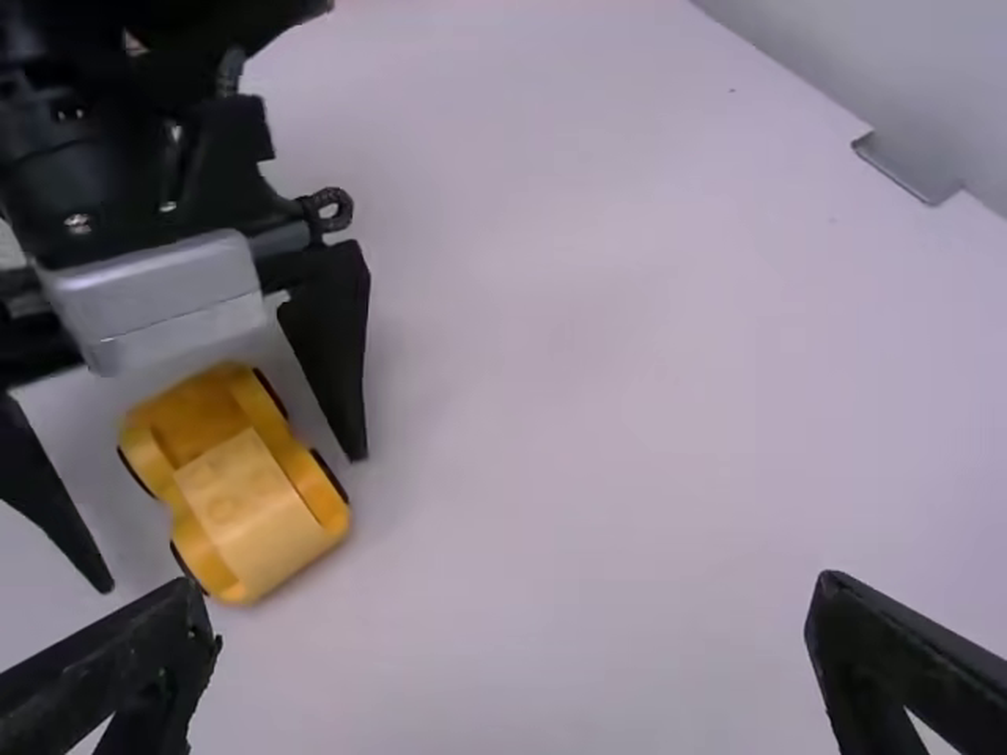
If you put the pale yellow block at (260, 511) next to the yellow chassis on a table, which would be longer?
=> the yellow chassis
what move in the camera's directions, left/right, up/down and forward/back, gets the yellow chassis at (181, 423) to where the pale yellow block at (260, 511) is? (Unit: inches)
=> right: 1.6in, down: 1.1in, back: 1.1in
